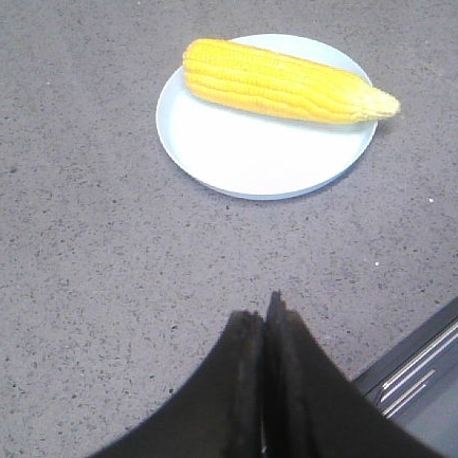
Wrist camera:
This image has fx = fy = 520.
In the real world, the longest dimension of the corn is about 176 millimetres.
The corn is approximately 46 millimetres in width.
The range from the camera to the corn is 413 millimetres.
